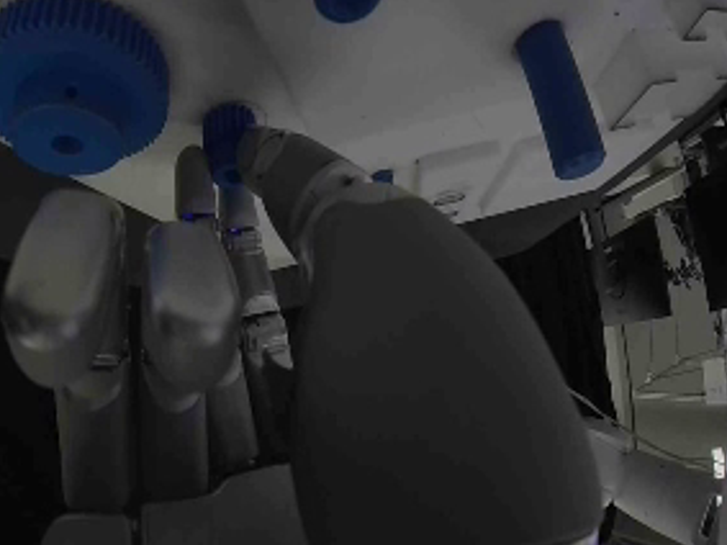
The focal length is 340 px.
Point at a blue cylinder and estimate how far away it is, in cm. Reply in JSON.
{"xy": [576, 150], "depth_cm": 7.8}
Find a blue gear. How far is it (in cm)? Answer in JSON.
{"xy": [70, 80], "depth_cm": 7.1}
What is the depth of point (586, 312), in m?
1.21
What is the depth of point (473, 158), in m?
0.19
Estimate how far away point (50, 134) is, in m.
0.08
